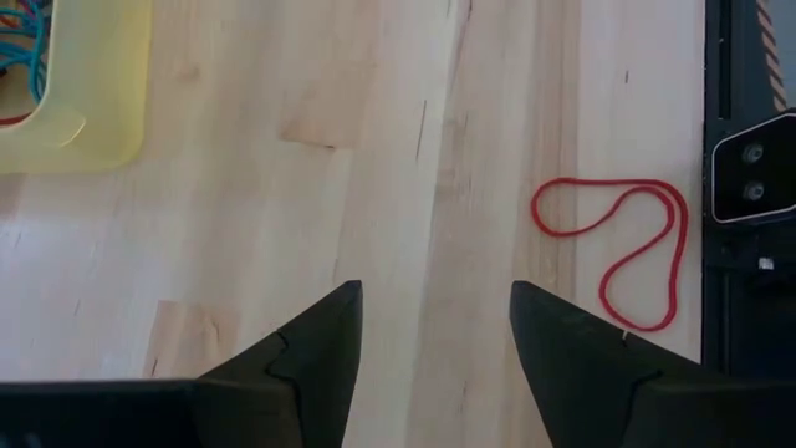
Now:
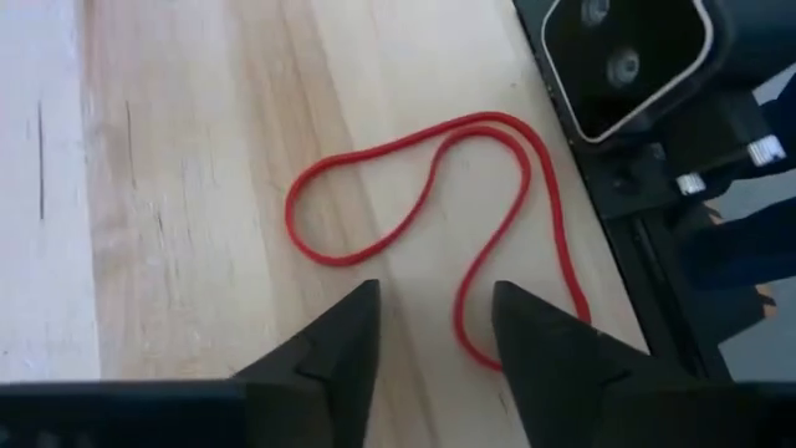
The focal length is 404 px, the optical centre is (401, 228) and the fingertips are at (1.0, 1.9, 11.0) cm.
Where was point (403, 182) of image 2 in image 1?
[599, 203]
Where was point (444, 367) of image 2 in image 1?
[588, 307]
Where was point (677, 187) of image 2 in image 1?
[757, 262]
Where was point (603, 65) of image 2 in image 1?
[743, 185]
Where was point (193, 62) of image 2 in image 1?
[506, 97]
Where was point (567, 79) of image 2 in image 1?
[718, 184]
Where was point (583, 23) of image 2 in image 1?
[742, 158]
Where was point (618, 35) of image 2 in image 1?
[758, 173]
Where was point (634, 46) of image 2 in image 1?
[764, 183]
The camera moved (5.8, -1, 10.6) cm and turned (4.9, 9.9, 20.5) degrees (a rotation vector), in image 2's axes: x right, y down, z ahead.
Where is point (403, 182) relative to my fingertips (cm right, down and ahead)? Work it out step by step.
In image 1: (599, 203)
Lens distortion: small
With the camera's turn undone = (599, 203) rotated by (-4.9, -9.9, -20.5) degrees = (505, 186)
Disparity in x = 505 − 403 = 102 px
Pixels from centre = 505 − 401 = 104 px
Depth = (focal length × move right − pixels from centre × move ahead) / disparity = (404 × 5.8 − 104 × 10.6) / 102 = (2343.2 − 1102.4) / 102 = 1240.8 / 102 = 12.2 cm
Right of the camera = (x − centre x) × depth / focal length = (403 − 401) × 12.2 / 404 = 0.1 cm
Down from the camera = (y − centre y) × depth / focal length = (182 − 228) × 12.2 / 404 = -1.4 cm
From the fingertips = (right, down, depth) − fingertips = (0.1, -1.4, 12.2) − (1.0, 1.9, 11.0) = (-0.9, -3.3, 1.2) cm
Between the fingers? no
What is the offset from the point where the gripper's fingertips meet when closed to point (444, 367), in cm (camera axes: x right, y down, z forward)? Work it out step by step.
In image 1: (588, 307)
Lens distortion: small
With the camera's turn undone = (588, 307) rotated by (-4.9, -9.9, -20.5) degrees = (532, 281)
Disparity in x = 532 − 444 = 88 px
Pixels from centre = 532 − 401 = 131 px
Depth = (focal length × move right − pixels from centre × move ahead) / disparity = (404 × 5.8 − 131 × 10.6) / 88 = (2343.2 − 1388.6) / 88 = 954.6 / 88 = 10.8 cm
Right of the camera = (x − centre x) × depth / focal length = (444 − 401) × 10.8 / 404 = 1.1 cm
Down from the camera = (y − centre y) × depth / focal length = (367 − 228) × 10.8 / 404 = 3.7 cm
From the fingertips = (right, down, depth) − fingertips = (1.1, 3.7, 10.8) − (1.0, 1.9, 11.0) = (0.1, 1.8, -0.2) cm
Between the fingers? maybe
